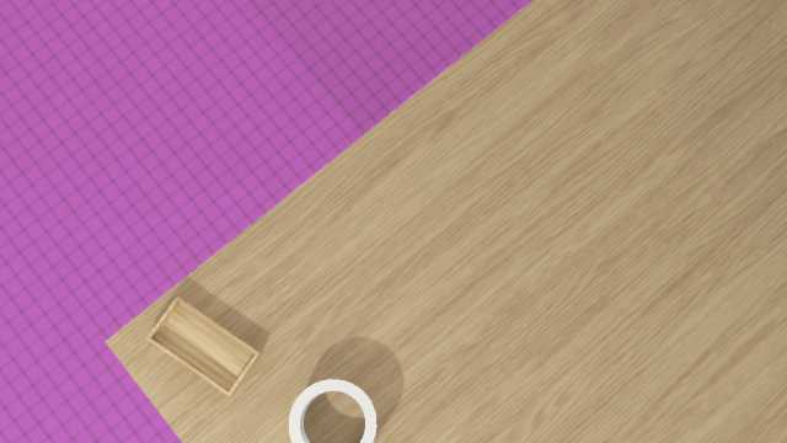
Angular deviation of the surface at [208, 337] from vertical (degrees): 90 degrees
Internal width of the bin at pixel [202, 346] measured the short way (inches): 2 in
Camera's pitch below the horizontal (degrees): 79 degrees
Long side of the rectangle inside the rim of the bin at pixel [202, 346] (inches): 5 in
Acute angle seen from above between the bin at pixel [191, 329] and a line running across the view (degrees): 34 degrees
